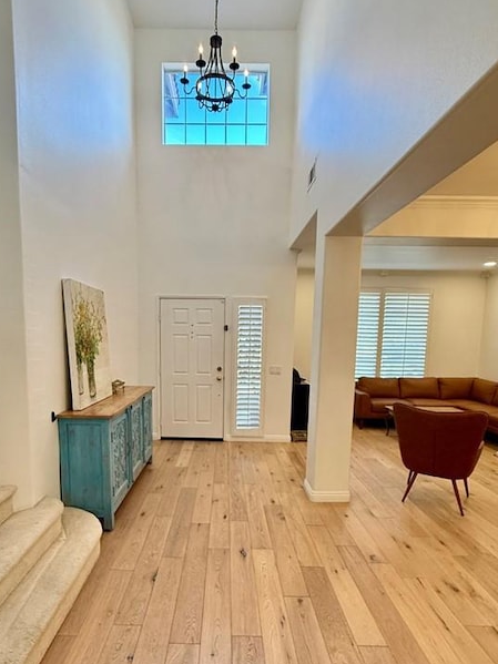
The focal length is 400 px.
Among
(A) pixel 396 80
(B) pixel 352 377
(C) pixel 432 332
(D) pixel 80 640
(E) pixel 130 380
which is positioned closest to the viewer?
(D) pixel 80 640

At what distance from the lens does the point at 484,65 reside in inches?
57.6

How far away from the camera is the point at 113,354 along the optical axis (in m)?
4.35

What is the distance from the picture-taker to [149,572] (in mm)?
2415

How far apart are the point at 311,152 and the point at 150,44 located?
3.04 meters

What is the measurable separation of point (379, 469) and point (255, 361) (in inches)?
85.9

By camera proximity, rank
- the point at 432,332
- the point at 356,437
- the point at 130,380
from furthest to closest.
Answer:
the point at 432,332 → the point at 356,437 → the point at 130,380

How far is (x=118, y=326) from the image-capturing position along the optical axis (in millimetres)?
4625

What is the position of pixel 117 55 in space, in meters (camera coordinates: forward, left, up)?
(4.95, 1.54, 3.13)

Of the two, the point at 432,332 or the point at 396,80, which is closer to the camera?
the point at 396,80

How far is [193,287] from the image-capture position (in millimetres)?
5773

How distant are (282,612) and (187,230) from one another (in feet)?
16.0

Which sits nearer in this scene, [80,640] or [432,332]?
[80,640]

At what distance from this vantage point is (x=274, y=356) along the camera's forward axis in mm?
5816

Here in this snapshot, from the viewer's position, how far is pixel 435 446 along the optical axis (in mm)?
3588

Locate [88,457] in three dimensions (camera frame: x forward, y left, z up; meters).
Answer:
(2.90, 1.24, -0.98)

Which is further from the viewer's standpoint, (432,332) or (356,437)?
(432,332)

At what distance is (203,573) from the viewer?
243 centimetres

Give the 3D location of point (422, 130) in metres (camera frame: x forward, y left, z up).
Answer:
(1.89, -0.73, 0.84)

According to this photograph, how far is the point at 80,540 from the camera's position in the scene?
2442 millimetres

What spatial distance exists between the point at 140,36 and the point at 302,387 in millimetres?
5348

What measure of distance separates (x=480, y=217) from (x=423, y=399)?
3933 millimetres

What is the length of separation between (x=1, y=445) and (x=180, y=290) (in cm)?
363
